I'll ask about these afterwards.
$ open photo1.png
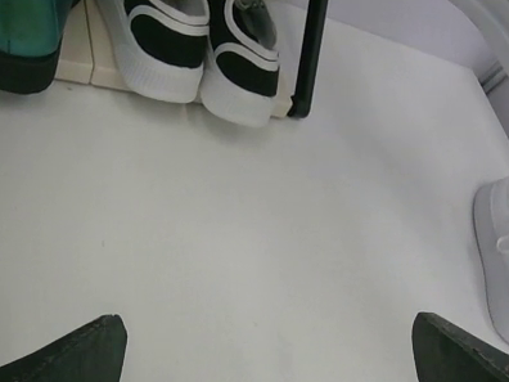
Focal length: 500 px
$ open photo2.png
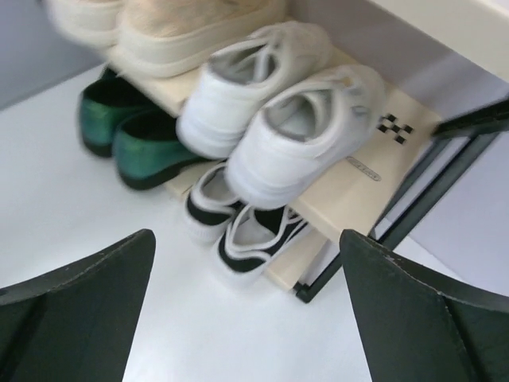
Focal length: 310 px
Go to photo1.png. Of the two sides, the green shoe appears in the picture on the left.
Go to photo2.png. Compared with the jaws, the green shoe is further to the left in the image.
